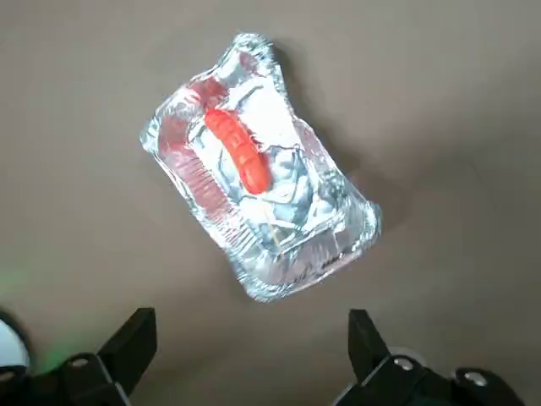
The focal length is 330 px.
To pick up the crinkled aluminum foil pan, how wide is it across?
14.5 centimetres
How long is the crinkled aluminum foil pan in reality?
22.7 centimetres
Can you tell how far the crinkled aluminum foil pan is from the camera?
35.0 centimetres
